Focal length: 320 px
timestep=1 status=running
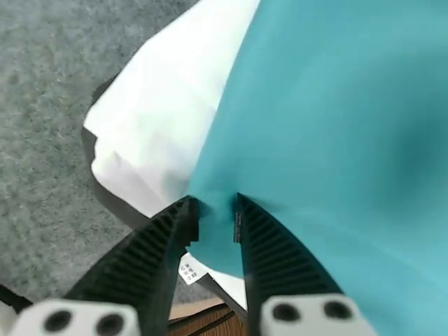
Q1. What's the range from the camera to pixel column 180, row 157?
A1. 13.8 cm

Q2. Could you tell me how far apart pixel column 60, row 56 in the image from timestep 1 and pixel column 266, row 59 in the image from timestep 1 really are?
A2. 9.3 cm

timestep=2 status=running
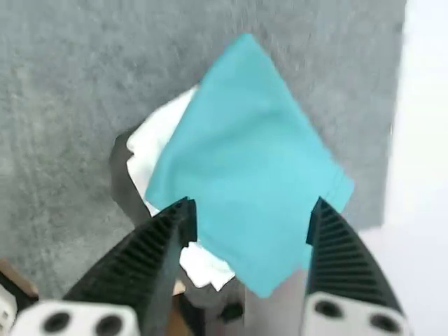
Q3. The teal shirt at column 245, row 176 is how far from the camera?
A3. 29.7 cm

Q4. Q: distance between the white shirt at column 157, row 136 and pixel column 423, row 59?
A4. 34.1 cm

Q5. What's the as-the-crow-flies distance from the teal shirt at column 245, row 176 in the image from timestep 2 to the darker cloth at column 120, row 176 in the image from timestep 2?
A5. 11.1 cm

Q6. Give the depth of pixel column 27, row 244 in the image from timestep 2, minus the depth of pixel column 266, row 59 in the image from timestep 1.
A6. 11.9 cm

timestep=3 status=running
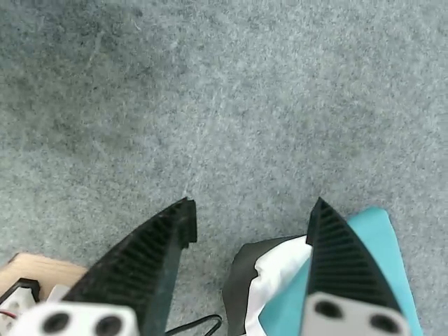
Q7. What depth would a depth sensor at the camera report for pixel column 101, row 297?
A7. 8.2 cm

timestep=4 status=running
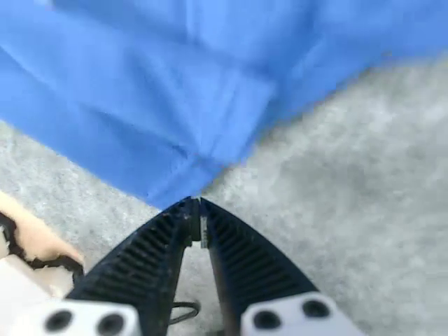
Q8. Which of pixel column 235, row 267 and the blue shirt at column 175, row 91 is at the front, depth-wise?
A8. pixel column 235, row 267

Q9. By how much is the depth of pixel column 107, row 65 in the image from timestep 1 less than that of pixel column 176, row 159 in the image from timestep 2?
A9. 10.5 cm

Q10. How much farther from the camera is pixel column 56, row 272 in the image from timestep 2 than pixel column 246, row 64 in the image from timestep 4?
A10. 13.2 cm

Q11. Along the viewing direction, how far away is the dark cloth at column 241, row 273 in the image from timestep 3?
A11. 28.5 cm

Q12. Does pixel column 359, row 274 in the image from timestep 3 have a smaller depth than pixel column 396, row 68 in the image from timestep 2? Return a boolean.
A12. true

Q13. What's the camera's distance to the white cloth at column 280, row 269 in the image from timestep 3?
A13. 26.6 cm

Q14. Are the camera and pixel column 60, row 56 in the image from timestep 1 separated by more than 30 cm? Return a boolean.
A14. false

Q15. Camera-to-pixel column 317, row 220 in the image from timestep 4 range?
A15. 16.3 cm

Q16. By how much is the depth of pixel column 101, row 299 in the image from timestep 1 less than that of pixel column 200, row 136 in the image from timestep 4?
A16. 6.7 cm

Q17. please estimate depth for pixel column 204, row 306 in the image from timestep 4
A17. 22.6 cm

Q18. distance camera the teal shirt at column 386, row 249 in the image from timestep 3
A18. 27.3 cm

